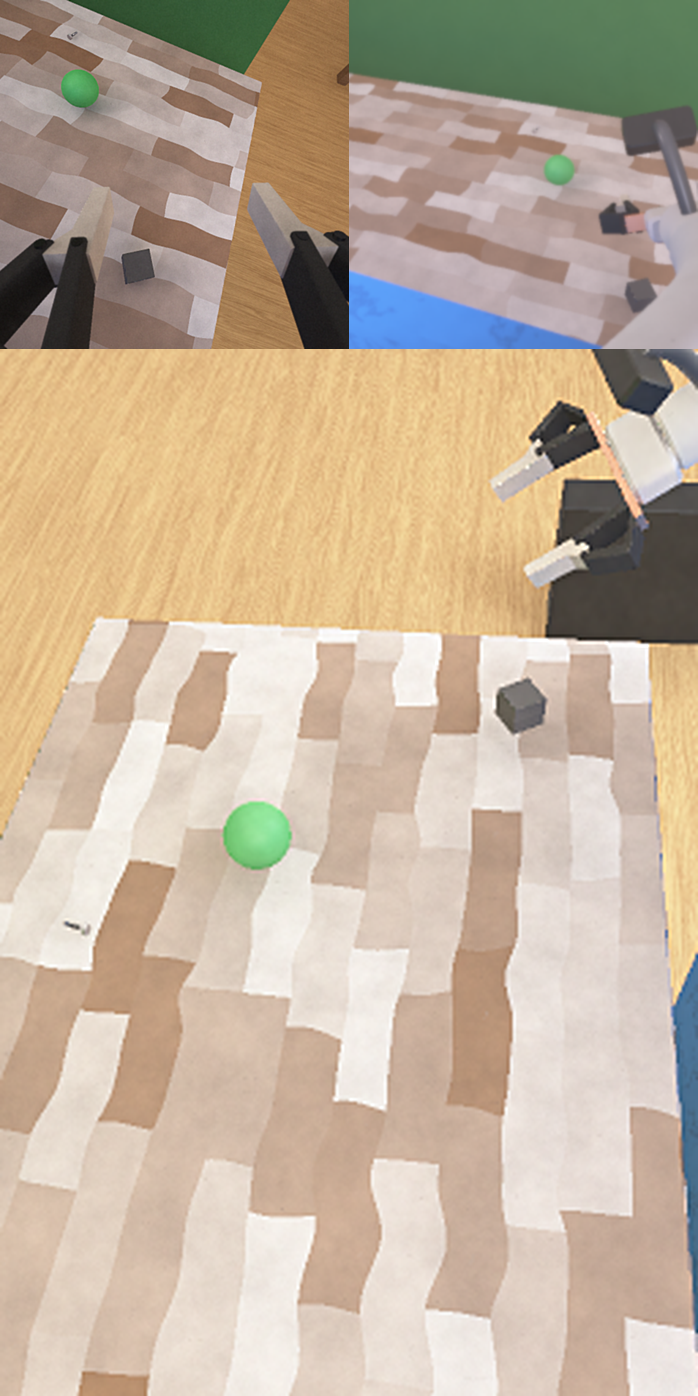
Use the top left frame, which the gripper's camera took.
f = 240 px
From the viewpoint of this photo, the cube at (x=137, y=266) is 27.3 centimeters away.
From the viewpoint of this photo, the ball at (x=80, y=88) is 34.3 centimeters away.
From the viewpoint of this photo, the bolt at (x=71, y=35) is 44.4 centimeters away.
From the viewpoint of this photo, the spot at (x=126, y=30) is 50.0 centimeters away.
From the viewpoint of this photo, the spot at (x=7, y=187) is 30.5 centimeters away.
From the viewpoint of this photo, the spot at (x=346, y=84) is 196.2 centimeters away.
